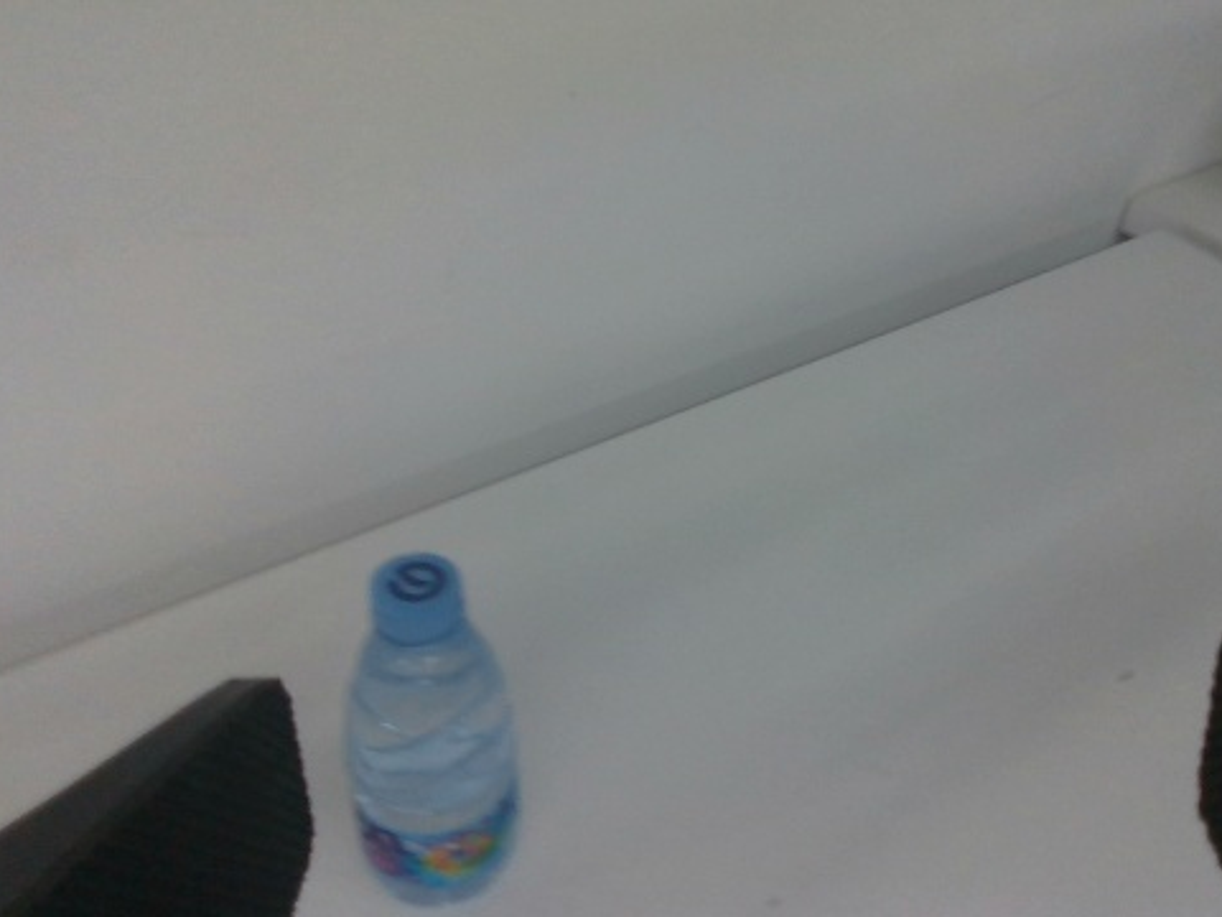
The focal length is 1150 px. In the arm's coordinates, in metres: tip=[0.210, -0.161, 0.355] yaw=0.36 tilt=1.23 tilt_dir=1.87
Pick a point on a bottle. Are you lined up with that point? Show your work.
Bottle: pixel (431, 742)
Going straight down, the gripper lands: below the picture
Offset right in the picture ~ -0.068 m
Offset up in the picture ~ 0.185 m
Picture right, in the arm's axes = (cos(yaw), sin(yaw)) = (cos(0.36), sin(0.36)) = (0.936, 0.352)
Picture up, in the arm's axes = (-sin(yaw), cos(yaw)) = (-0.352, 0.936)
Move = offset right * picture right + offset up * picture up = -0.068 * (0.936, 0.352) + 0.185 * (-0.352, 0.936) = (-0.129, 0.149) m
Goal = tip + move = (0.210, -0.161) + (-0.129, 0.149) = (0.081, -0.012) m
Length of the move = sqrt((-0.129)**2 + 0.149**2) = 0.197 m
Lined up (within 0.02 m)? 0.197 >= 0.02, so no
